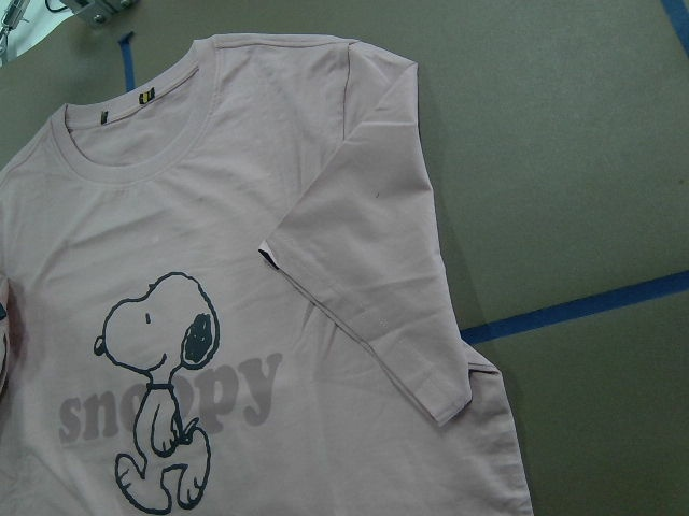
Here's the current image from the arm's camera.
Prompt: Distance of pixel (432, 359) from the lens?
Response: 29.1 centimeters.

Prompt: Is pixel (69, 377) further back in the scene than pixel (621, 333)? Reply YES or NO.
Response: YES.

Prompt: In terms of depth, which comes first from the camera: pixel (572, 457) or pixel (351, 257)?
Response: Pixel (572, 457).

